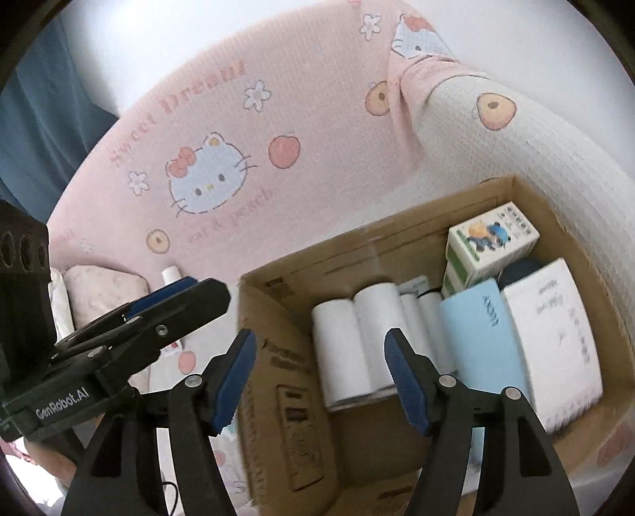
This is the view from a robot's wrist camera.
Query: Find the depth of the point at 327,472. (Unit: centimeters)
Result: 19.2 centimeters
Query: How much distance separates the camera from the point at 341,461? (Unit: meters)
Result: 0.222 meters
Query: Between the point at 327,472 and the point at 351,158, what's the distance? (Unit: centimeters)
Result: 52.5 centimeters
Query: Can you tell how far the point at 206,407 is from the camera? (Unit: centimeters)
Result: 6.6 centimeters
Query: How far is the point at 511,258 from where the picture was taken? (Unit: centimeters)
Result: 16.5 centimeters
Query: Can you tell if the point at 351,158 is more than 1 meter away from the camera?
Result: no
